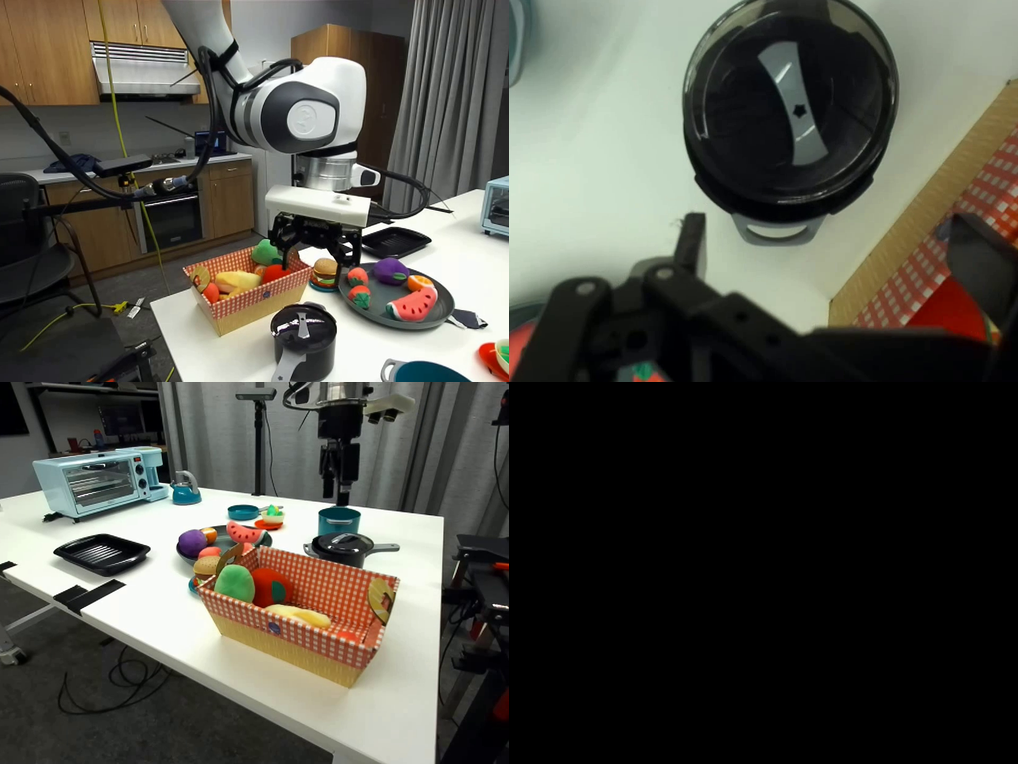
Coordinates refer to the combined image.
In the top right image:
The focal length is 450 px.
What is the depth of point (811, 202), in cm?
25.6
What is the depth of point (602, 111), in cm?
31.0
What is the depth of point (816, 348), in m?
0.081
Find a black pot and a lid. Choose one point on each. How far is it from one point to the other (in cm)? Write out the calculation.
Black pot: at (783, 211), depth: about 25.7 cm
Lid: at (738, 126), depth: about 23.3 cm
Gap across the image: about 5.3 cm
Depth gap = 25.7 - 23.3 = 2.4 cm
Distance = sqrt(gap across the image^2 + depth gap^2) = sqrt(5.3^2 + 2.4^2) = 5.8 cm
